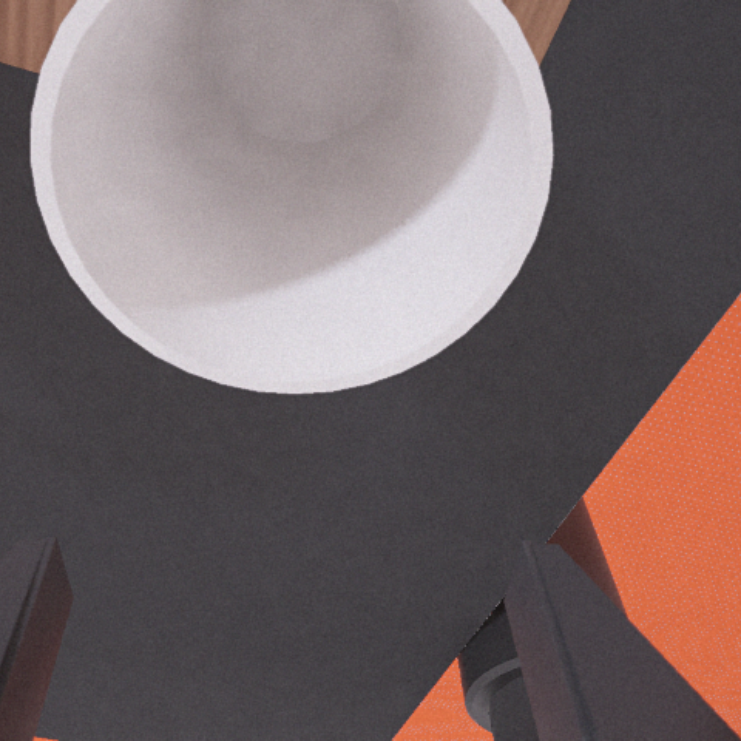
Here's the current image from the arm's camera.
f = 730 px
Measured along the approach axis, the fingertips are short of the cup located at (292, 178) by 108 millimetres.
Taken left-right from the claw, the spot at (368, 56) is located 19 millimetres right.
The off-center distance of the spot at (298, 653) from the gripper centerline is 2 millimetres right.
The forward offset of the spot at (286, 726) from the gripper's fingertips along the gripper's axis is 138 millimetres.
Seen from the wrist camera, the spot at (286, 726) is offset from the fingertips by 5 millimetres left.
